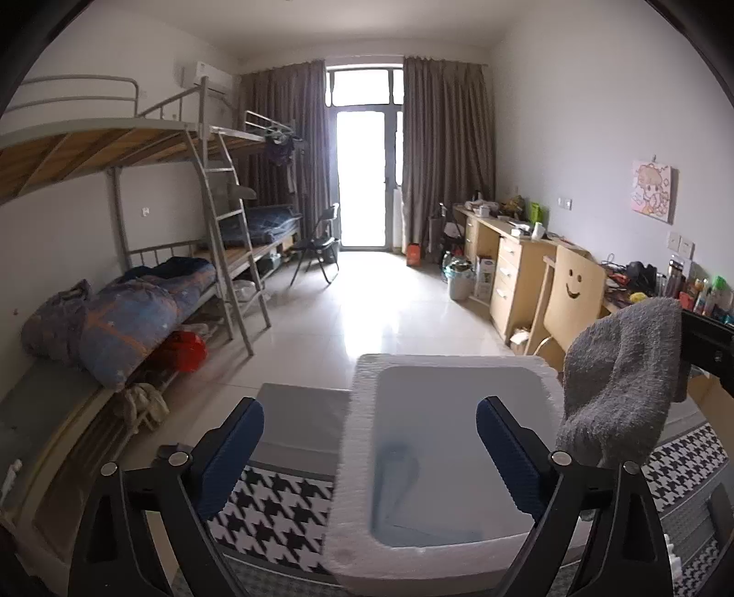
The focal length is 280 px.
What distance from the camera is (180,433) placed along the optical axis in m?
1.094

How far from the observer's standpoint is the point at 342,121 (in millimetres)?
2914

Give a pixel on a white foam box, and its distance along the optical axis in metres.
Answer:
(363, 441), 0.159 metres

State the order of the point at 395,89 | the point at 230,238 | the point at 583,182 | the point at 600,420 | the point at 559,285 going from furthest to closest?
the point at 395,89 → the point at 230,238 → the point at 583,182 → the point at 559,285 → the point at 600,420

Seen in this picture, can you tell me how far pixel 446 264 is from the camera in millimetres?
2639

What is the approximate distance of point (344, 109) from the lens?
2.840 metres

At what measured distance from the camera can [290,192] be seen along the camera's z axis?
2.877 metres

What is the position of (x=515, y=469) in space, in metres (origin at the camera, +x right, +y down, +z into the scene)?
(0.047, 0.048, 0.072)

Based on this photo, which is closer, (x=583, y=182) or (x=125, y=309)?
(x=125, y=309)

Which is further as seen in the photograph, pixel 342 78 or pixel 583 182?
pixel 342 78

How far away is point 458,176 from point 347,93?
1.799 meters

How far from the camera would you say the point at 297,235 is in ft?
10.774

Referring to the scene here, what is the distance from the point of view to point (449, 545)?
9.8 centimetres

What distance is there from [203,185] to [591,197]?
2389mm

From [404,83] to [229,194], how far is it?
260.8 centimetres

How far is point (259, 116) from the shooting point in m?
1.916

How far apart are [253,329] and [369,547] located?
2.079m

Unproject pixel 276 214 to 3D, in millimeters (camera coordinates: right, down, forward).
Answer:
(-1095, -1241, 3042)

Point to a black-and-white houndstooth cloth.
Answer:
(280,503)
